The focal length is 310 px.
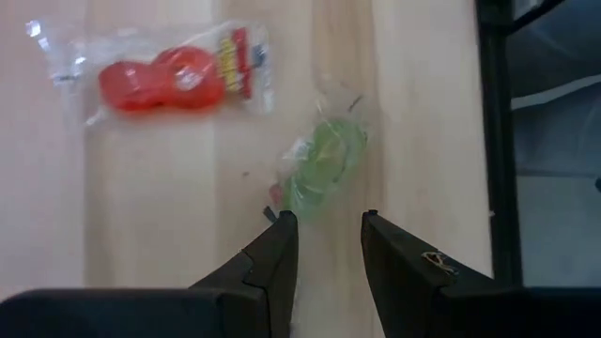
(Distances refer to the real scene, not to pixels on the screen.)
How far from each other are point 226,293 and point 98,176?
100 mm

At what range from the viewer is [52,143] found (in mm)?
107

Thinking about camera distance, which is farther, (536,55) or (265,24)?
(536,55)

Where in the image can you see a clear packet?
(178,76)

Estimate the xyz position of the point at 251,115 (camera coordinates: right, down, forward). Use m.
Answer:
(-0.022, -0.024, 0.129)

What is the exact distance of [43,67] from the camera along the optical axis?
4.23 inches

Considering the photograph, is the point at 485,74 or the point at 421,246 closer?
the point at 421,246

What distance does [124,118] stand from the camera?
0.376 ft

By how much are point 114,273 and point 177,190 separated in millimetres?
38

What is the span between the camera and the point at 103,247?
0.364 ft

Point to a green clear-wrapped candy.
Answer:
(319, 169)

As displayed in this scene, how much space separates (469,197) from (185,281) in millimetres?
146

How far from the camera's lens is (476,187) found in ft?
0.542

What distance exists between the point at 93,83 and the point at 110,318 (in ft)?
0.349

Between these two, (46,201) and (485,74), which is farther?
(485,74)

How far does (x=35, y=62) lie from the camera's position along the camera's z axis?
10.7cm

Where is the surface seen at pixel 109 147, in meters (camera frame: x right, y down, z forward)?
(-0.073, -0.009, 0.113)

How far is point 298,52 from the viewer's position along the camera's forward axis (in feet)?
0.448

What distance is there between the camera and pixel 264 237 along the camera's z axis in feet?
0.278
